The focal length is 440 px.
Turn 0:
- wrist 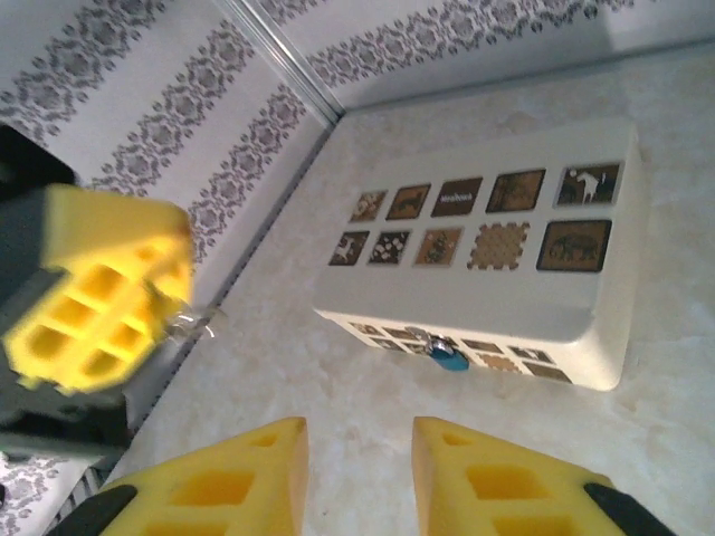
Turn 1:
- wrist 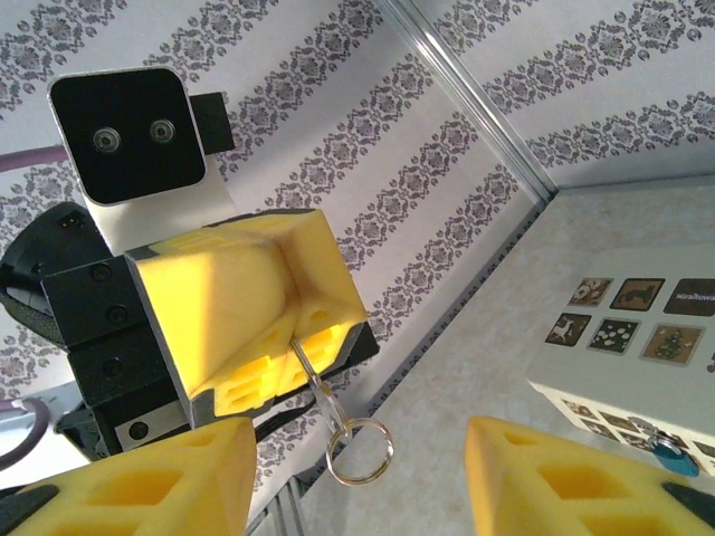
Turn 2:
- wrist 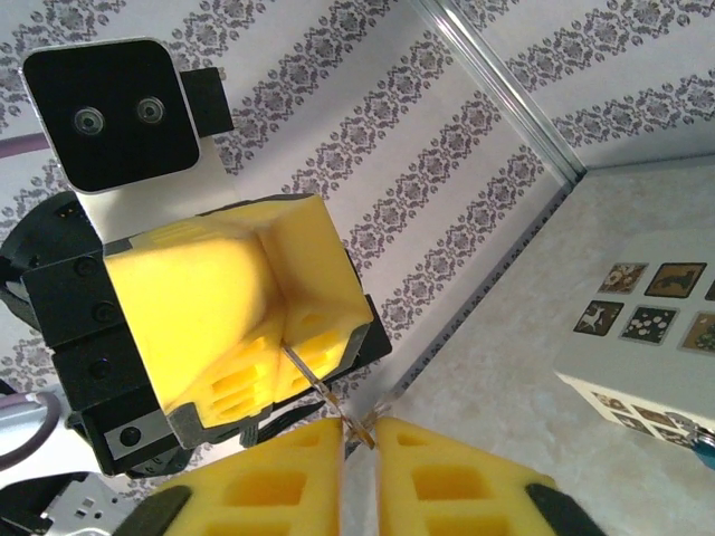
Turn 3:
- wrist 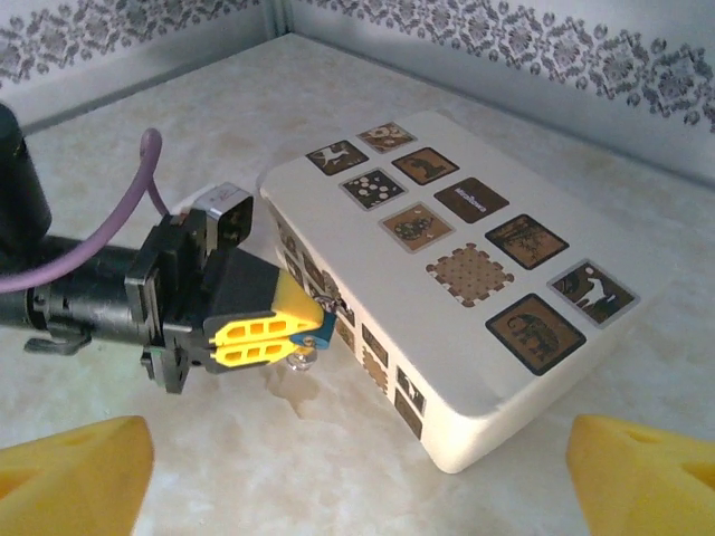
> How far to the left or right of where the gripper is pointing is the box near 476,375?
59 mm to the right
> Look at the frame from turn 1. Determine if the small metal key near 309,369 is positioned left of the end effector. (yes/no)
yes
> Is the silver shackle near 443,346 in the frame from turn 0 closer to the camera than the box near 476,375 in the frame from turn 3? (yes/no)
no
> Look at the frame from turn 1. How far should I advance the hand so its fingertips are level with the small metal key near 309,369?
31 mm
